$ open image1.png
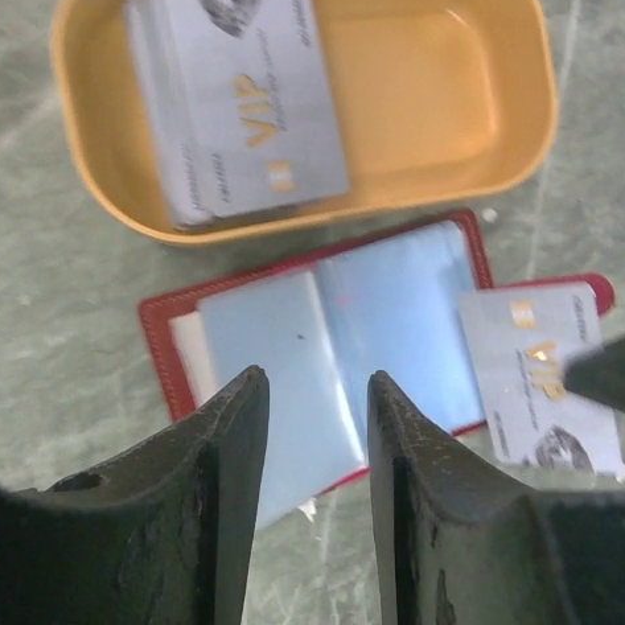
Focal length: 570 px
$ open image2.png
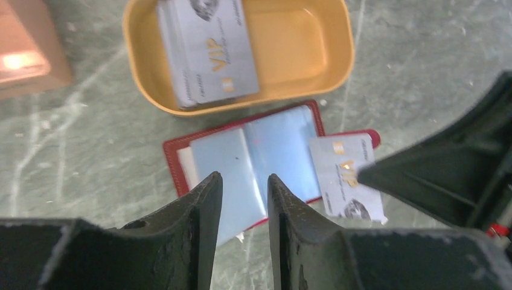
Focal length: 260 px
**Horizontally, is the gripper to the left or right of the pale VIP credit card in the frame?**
Left

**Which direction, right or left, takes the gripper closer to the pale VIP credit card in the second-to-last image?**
Right

